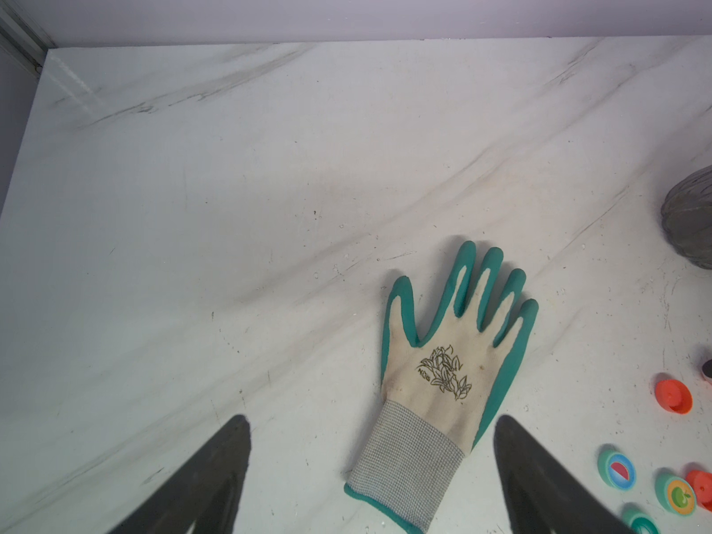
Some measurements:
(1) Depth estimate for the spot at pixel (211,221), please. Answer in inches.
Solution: 12.0 inches
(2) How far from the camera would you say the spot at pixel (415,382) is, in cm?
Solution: 24.8 centimeters
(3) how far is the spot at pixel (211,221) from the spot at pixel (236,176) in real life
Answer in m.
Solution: 0.051 meters
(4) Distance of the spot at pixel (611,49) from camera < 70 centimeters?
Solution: yes
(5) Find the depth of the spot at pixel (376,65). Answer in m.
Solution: 0.362 meters
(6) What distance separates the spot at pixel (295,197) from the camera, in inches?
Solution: 12.2 inches
